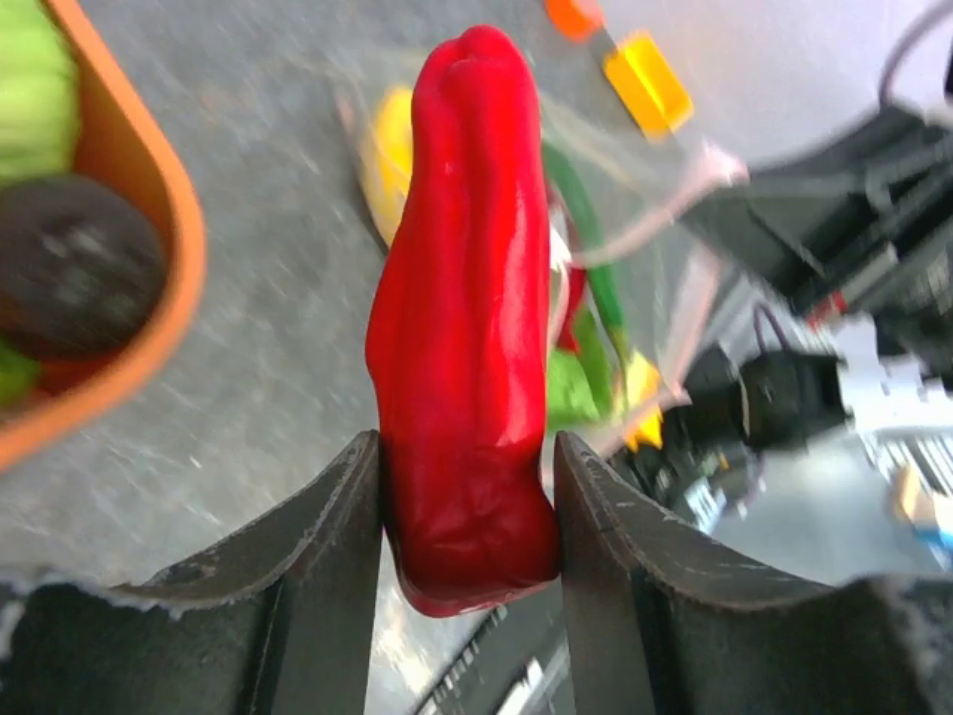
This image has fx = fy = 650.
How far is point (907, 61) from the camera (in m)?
0.612
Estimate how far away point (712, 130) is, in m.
0.757
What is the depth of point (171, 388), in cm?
38.3
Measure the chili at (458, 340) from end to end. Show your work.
Real span: about 13.5 cm
Edges: (450, 40), (466, 611)
Span in pixels = sqrt((466 - 450)^2 + (611 - 40)^2) = 571 px
